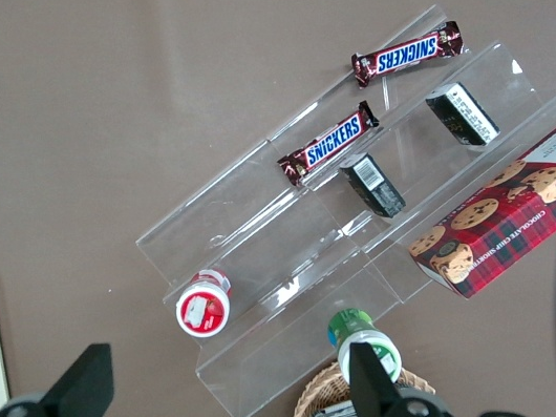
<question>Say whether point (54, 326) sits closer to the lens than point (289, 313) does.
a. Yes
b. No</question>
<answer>b</answer>
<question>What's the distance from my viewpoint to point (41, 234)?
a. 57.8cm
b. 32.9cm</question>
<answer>a</answer>
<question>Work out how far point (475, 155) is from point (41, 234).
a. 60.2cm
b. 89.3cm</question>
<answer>a</answer>
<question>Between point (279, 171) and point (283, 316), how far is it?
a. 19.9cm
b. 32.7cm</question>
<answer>a</answer>
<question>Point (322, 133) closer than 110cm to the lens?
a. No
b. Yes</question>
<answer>b</answer>
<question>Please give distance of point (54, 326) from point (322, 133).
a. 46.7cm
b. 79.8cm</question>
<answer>a</answer>
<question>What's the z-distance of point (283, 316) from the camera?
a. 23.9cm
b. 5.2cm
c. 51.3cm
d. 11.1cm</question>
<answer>c</answer>
